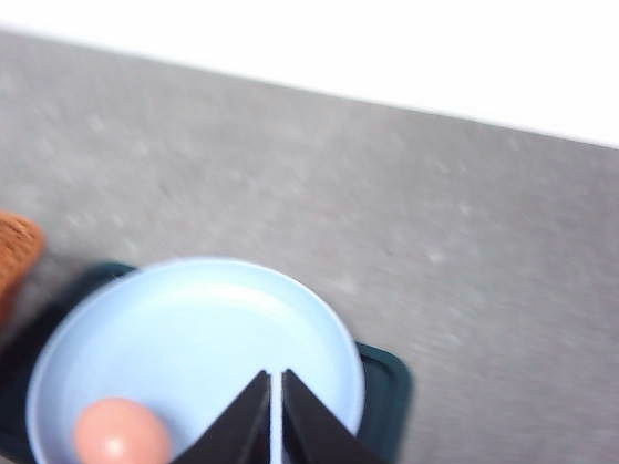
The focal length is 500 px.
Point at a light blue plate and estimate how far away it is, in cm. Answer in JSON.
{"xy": [179, 332], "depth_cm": 36.3}
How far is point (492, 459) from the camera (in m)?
0.31
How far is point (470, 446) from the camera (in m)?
0.32
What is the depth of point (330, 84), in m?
0.68
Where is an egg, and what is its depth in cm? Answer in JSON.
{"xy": [121, 440], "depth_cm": 26.1}
